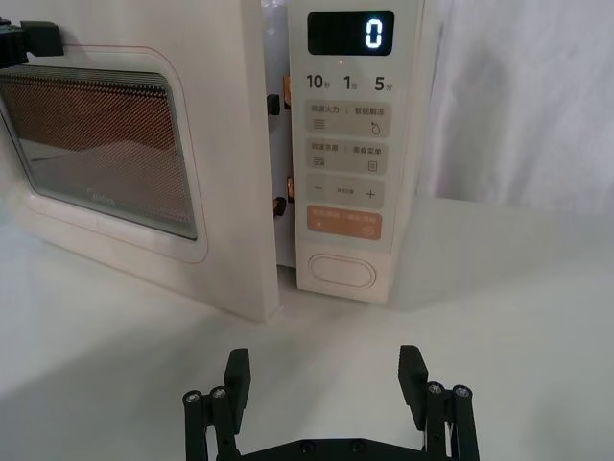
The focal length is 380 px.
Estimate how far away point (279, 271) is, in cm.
38.4
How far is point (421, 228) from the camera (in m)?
0.456
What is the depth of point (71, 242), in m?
0.387
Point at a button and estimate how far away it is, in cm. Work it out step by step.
Position in the image: (342, 271)
Edge pixels: (310, 266), (376, 276)
Apparent size = sqrt((376 - 310)^2 + (276 - 266)^2) = 67 px
Actual size ≈ 5.5 cm
Distance from the camera = focal length * actual size / apparent size = 380 * 5.5 / 67 = 31.2 cm
